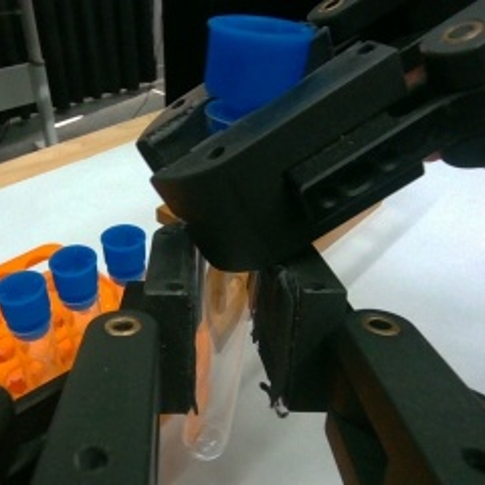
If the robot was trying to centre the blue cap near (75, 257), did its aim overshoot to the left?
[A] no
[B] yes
A
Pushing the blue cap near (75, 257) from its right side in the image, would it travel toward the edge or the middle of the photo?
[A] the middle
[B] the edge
B
